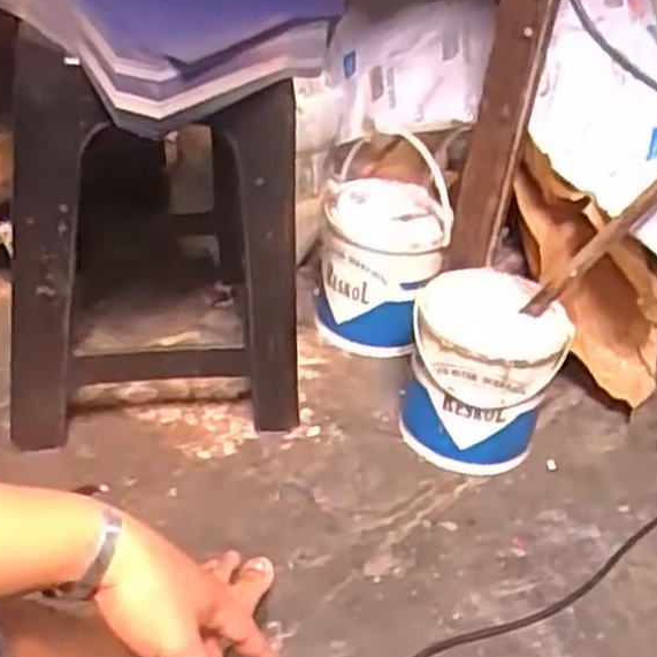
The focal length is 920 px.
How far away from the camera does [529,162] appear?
41.98 inches

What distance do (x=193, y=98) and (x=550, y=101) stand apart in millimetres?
436

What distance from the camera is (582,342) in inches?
44.78

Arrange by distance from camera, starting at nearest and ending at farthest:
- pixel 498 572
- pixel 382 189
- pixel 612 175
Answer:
pixel 498 572 → pixel 612 175 → pixel 382 189

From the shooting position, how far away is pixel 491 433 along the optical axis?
103.1cm

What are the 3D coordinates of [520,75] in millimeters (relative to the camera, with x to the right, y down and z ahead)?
(207, -272, 992)

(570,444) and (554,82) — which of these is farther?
(570,444)

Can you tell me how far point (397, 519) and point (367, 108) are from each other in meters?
0.54

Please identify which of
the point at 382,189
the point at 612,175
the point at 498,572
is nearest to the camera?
the point at 498,572

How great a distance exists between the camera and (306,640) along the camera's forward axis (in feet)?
2.88

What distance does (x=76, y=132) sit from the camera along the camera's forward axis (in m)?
0.91

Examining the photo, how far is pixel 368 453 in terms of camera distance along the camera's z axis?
3.527 feet

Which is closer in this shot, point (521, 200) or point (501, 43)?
point (501, 43)

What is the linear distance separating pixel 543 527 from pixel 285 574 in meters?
0.29

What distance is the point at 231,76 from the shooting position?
794 millimetres

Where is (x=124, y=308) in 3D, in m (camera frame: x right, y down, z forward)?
(-0.269, -0.025, 1.234)

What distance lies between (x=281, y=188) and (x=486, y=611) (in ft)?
1.55

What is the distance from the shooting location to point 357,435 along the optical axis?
1093 millimetres

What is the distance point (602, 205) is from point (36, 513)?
0.82 m

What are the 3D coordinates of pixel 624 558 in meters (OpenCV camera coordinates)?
(0.322, 0.250, 0.979)

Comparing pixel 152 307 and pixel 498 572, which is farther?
pixel 152 307

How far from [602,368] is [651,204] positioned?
0.23 metres

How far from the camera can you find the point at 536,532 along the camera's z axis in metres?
1.00
